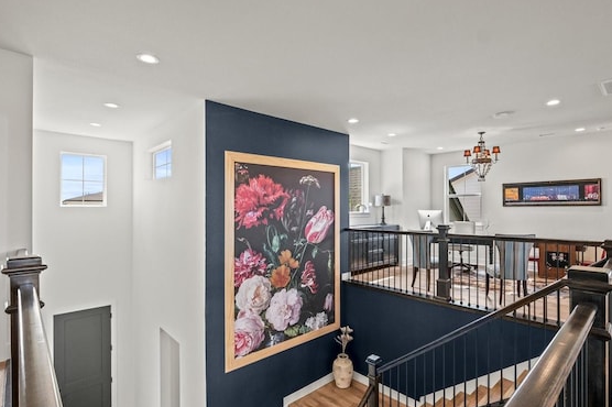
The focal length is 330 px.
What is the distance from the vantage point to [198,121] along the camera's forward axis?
402 cm

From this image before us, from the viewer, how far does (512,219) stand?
6900 millimetres

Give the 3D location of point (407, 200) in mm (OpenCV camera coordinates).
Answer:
(2443, -64, 7835)

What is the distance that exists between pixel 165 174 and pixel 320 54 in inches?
133

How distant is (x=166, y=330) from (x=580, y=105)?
20.5ft

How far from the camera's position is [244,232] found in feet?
14.0

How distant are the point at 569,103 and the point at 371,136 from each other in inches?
114

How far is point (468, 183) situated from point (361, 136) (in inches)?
134

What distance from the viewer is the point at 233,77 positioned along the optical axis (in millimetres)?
3215

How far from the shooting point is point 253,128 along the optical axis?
4.38 m

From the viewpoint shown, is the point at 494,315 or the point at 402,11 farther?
the point at 494,315

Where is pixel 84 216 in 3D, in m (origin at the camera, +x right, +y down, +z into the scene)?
(-3.68, 0.21, 5.69)

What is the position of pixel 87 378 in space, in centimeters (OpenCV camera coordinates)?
(-368, 297, 576)

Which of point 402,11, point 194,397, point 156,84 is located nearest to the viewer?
point 402,11

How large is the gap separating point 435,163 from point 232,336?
21.2ft

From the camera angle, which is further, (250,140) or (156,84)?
(250,140)

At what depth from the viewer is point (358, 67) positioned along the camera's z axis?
2.96 m

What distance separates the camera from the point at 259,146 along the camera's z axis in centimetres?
444

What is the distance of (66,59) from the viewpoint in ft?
9.36

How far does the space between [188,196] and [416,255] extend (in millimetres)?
3475

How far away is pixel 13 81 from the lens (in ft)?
8.71

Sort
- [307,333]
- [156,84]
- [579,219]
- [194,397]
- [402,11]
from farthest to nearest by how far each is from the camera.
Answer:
[579,219]
[307,333]
[194,397]
[156,84]
[402,11]

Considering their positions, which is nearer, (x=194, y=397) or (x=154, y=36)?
(x=154, y=36)
